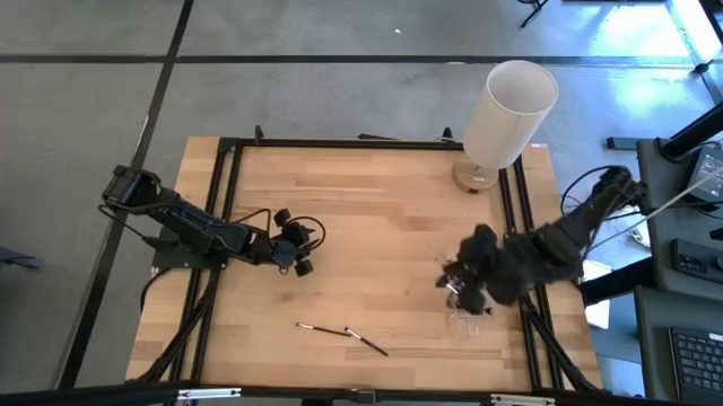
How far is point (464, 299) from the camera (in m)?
0.674
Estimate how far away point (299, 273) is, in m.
0.934
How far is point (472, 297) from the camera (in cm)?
67.8
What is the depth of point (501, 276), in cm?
59.4
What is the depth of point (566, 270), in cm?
59.1
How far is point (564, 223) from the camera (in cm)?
60.9
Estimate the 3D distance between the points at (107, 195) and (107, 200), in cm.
1.1
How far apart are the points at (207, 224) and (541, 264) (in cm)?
65.7
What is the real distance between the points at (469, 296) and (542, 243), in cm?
16.5
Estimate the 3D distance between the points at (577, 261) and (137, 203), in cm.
82.1
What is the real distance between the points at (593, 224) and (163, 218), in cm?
85.5
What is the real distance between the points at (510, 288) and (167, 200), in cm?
65.1
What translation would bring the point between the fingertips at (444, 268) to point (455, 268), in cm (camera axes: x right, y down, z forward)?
1.5, -0.7, -3.8
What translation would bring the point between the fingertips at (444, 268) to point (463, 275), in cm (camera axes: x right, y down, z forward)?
2.2, 0.0, -7.3
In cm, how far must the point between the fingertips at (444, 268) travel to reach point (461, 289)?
10.7
